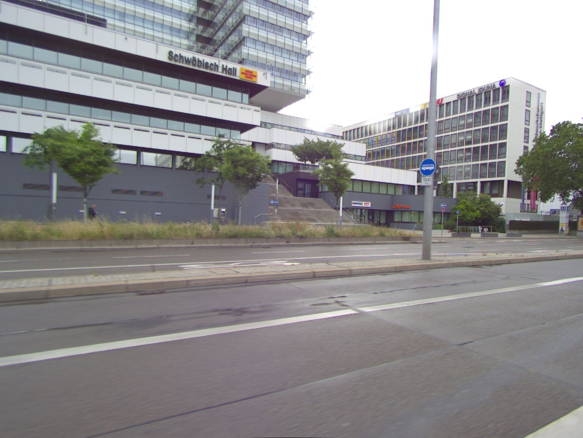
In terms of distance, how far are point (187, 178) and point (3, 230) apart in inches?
993

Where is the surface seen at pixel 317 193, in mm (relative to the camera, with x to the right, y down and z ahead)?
(4311, -4020, 59082)

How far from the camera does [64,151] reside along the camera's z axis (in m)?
18.0

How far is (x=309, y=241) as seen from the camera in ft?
74.9

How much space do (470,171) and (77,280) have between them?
76.9 m

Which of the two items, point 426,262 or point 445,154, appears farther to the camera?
point 445,154

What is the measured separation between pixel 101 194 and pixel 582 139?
6556 cm

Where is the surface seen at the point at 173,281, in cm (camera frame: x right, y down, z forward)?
(-246, 126, 748)

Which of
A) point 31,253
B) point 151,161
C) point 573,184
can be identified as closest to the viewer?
point 31,253

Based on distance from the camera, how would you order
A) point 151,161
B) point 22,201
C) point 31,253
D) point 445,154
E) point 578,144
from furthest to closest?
point 445,154 → point 578,144 → point 151,161 → point 22,201 → point 31,253

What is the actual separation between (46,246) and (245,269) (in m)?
12.1

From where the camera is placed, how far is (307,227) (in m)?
24.2

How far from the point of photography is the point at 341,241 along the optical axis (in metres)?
24.0

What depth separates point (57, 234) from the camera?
1675 centimetres

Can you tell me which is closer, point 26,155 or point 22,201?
point 26,155

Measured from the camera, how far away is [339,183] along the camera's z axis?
90.0 ft

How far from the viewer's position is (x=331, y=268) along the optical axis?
377 inches

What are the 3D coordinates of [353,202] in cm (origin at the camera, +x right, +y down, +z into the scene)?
(955, -240, 5499)

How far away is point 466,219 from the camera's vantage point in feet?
184

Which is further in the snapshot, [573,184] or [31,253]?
[573,184]

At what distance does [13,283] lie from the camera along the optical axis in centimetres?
623

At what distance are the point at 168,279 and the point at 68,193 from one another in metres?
33.3

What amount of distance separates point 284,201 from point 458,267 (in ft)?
135
